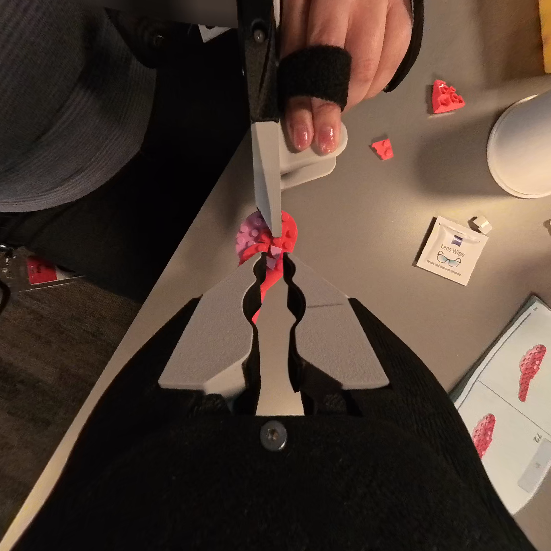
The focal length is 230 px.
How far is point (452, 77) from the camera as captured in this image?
0.683 ft

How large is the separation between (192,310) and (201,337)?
15 mm

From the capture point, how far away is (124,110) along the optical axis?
239mm

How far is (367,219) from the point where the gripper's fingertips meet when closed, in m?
0.115

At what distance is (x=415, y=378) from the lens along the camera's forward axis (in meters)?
0.065

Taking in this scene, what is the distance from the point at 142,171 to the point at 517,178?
0.392m

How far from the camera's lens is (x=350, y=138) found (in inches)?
8.31

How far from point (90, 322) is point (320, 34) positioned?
110.5 centimetres

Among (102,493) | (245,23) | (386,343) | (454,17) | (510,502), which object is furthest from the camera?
(510,502)

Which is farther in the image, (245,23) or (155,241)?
(155,241)

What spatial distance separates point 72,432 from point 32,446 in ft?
3.751

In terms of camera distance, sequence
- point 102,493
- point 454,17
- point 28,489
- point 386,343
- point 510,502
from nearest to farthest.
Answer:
1. point 102,493
2. point 386,343
3. point 454,17
4. point 510,502
5. point 28,489

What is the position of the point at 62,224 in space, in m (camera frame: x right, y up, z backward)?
(-0.264, 0.063, -0.288)

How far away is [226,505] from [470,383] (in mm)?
282

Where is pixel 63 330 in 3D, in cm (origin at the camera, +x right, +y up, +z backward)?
(-81.1, -20.9, -88.3)

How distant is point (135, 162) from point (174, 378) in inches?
12.25

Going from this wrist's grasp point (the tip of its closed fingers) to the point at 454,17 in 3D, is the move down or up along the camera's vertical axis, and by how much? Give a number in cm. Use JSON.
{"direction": "up", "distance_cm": 21.4}

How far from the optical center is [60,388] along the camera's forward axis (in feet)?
2.939

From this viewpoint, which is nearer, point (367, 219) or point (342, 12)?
point (342, 12)

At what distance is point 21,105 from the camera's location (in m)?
0.162

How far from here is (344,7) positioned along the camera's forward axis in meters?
0.112

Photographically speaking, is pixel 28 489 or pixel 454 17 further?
pixel 28 489

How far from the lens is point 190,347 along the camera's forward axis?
75 mm

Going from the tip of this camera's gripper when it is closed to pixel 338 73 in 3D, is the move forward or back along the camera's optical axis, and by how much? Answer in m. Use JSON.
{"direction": "back", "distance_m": 0.036}

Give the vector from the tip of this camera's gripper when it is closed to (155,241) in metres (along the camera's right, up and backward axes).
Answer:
(-0.161, 0.033, -0.157)

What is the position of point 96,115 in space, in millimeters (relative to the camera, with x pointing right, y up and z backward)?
(-167, 149, -215)

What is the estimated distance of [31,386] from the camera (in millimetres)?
891
